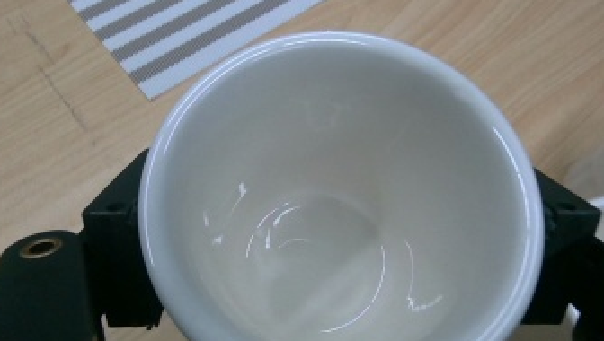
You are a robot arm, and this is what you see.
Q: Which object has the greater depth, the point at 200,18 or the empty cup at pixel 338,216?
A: That would be the point at 200,18.
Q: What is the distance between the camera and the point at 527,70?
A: The camera is 250 millimetres from the point at 527,70.
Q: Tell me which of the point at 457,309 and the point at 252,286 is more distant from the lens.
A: That would be the point at 252,286.
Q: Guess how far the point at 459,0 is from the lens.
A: Roughly 277 millimetres.
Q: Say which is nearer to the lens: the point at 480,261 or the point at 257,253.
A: The point at 480,261, I think.
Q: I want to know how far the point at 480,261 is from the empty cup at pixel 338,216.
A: The distance is about 39 millimetres.
